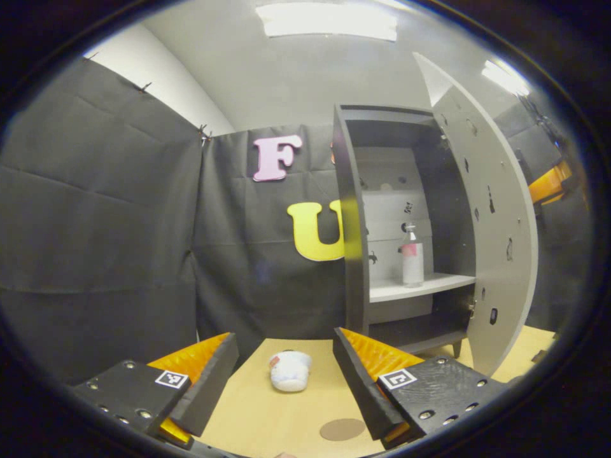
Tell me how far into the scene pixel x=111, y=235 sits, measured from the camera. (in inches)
Estimated at 21.3in.
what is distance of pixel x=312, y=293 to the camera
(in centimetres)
Somewhere near 100.9cm.
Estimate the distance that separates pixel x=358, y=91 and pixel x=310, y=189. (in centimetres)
Around 211.6cm.
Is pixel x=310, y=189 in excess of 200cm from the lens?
No.
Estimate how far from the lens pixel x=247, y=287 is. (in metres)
Approximately 1.046m.
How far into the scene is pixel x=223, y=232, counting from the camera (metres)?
It's 1.117m away.
